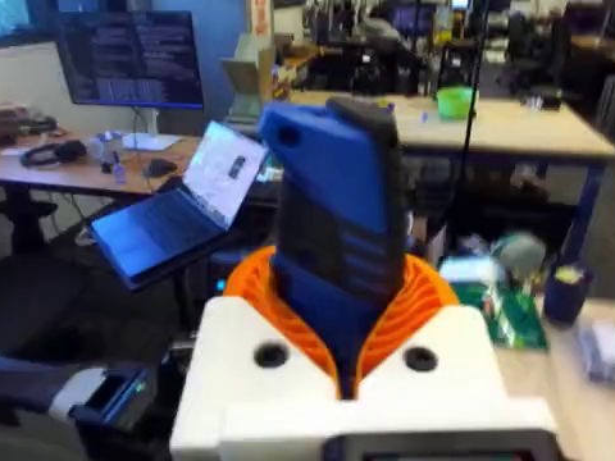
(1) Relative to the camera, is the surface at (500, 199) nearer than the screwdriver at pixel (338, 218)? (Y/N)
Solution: N
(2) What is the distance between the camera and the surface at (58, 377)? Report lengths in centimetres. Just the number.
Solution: 44.6
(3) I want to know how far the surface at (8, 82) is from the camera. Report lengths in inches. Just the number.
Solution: 94.7
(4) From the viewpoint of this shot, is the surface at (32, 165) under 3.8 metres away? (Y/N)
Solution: Y
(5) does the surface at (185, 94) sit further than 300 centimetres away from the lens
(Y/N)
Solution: N
